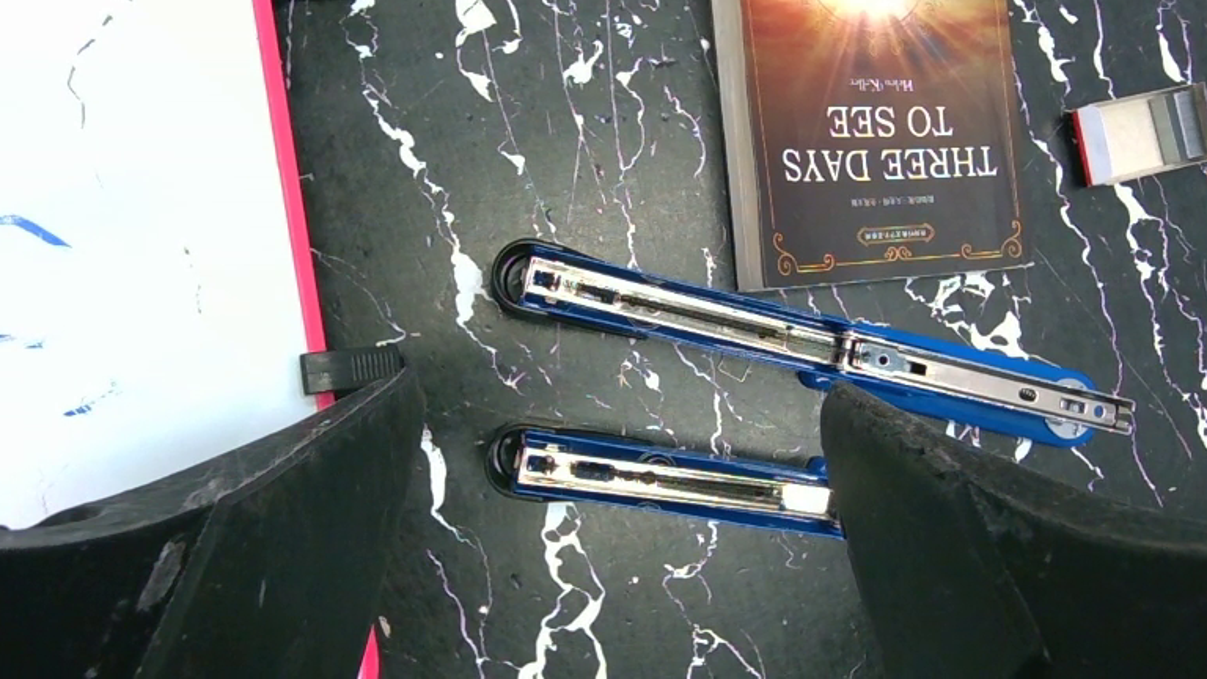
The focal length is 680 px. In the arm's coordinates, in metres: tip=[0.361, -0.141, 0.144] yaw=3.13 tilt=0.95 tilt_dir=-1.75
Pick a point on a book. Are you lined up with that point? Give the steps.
Book: pixel (858, 7)
Going straight down, the gripper lands at: (548, 369)
Error right in the picture ≈ 0.133 m
Error up in the picture ≈ 0.157 m
Picture right, in the arm's axes = (cos(yaw), sin(yaw)) = (cos(3.13), sin(3.13)) = (-1.000, 0.012)
Picture up, in the arm's axes = (-sin(yaw), cos(yaw)) = (-0.012, -1.000)
Move = error right × picture right + error up × picture up = 0.133 × (-1.000, 0.012) + 0.157 × (-0.012, -1.000) = (-0.135, -0.155) m
New position = tip + move = (0.361, -0.141) + (-0.135, -0.155) = (0.226, -0.296) m
Distance to move = √((-0.135)² + (-0.155)²) = 0.206 m
Lined up (within 0.02 m)? 0.206 ≥ 0.02, so no
